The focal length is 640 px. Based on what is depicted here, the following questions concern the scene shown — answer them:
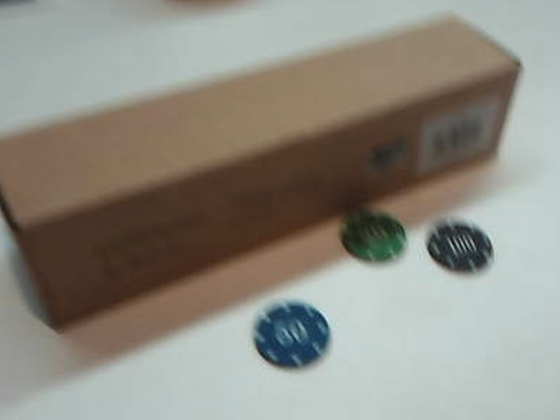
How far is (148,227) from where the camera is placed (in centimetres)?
31.2

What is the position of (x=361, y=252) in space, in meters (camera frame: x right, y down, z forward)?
(0.045, 0.024, 0.360)

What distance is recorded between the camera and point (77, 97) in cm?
45.3

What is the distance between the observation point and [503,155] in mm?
424

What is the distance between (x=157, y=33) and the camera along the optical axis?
511 millimetres

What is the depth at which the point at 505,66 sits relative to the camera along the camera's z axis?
37.4 cm

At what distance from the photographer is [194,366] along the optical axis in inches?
12.21

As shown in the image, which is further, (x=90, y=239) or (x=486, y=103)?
(x=486, y=103)

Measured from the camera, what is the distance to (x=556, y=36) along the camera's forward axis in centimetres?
53.2

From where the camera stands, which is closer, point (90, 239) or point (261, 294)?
point (90, 239)

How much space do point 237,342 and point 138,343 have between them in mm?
47

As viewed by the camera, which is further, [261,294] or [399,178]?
[399,178]

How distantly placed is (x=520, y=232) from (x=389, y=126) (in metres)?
0.105

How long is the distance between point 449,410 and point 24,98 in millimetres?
334

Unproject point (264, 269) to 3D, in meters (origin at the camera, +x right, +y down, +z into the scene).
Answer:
(-0.009, 0.033, 0.352)

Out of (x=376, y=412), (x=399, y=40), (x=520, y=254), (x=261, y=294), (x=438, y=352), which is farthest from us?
(x=399, y=40)

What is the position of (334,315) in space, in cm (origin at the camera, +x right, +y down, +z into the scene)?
(2.8, 5.5, 33.1)

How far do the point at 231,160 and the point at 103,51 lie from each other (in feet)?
0.738

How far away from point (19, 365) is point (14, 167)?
91 mm

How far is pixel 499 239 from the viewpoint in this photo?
370 mm

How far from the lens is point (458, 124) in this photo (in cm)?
38.2

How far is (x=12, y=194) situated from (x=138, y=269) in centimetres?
6.6

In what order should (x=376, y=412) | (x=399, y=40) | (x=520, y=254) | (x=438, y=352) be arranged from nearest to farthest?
(x=376, y=412), (x=438, y=352), (x=520, y=254), (x=399, y=40)
